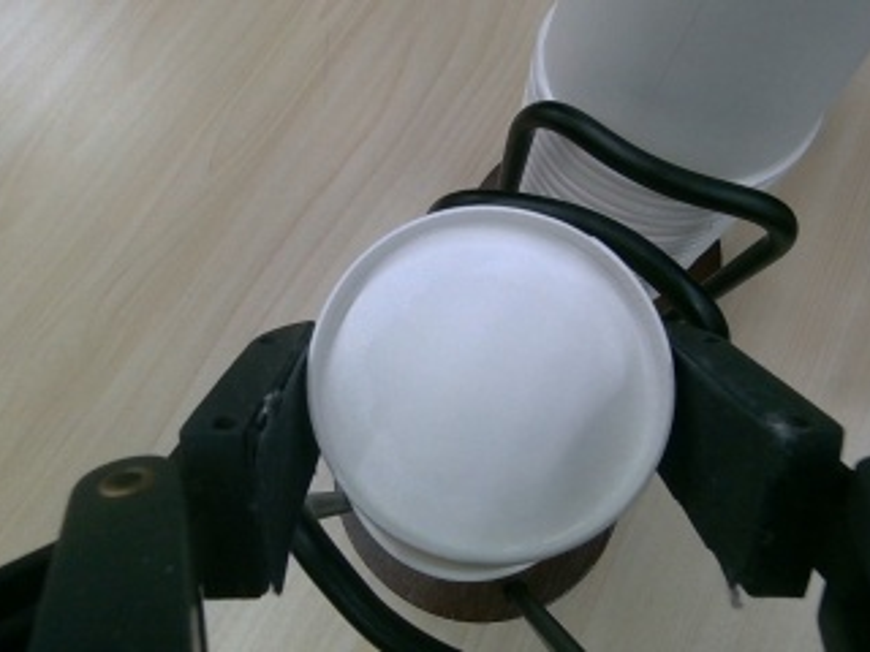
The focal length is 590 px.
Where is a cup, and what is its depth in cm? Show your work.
Location: (493, 381)
Opposite edges: (329, 466), (650, 306)
Size in the image = sqrt((650 - 329)^2 + (466 - 306)^2) = 359 px
Actual size: about 5.0 cm
Depth = focal length * actual size / size in the image = 590 * 5.0 / 359 = 8.2 cm
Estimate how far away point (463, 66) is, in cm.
28.5
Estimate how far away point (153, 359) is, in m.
0.24
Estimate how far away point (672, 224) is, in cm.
15.6
